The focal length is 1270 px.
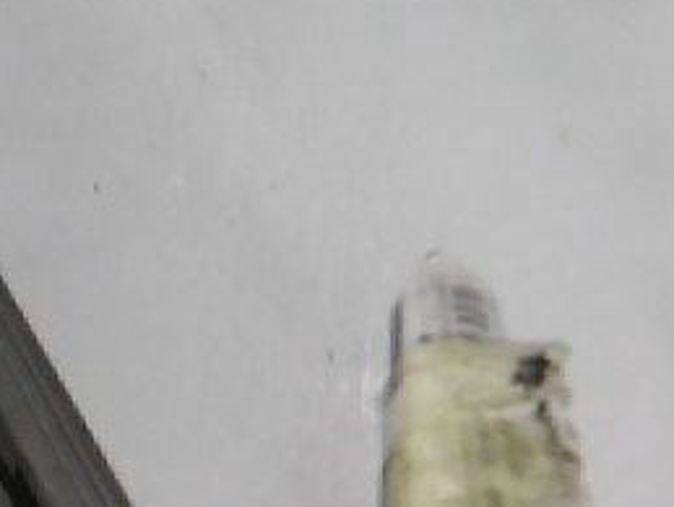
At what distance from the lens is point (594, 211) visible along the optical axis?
0.298 m

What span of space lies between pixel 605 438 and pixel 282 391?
8.5 cm

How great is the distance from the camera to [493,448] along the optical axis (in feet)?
0.355

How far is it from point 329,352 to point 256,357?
0.021m

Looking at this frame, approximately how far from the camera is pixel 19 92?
40.2 centimetres

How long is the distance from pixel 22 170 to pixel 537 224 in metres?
0.164

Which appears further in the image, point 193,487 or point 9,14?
point 9,14

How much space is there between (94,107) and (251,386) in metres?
0.108

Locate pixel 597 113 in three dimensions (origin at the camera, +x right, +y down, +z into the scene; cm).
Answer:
(6.3, -3.4, 30.7)

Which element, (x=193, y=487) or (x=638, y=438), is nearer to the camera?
(x=638, y=438)

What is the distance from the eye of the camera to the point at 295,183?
0.342m

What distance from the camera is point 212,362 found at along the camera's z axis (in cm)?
33.4

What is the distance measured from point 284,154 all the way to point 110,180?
5.6cm

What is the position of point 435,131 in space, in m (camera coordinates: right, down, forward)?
(0.025, -0.031, 0.327)

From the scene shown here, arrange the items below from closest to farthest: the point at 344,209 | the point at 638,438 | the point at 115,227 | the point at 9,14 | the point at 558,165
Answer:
the point at 638,438 → the point at 558,165 → the point at 344,209 → the point at 115,227 → the point at 9,14

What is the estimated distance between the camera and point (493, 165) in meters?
0.316

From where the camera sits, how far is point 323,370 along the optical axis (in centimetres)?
31.8

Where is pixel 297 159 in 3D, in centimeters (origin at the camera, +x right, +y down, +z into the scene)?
(-1.0, -2.5, 34.4)

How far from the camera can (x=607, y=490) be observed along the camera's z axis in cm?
27.3

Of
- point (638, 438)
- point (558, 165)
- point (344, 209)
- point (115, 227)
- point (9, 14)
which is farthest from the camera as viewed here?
point (9, 14)

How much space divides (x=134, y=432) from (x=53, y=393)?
0.030 m

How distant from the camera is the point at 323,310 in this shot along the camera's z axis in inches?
12.76
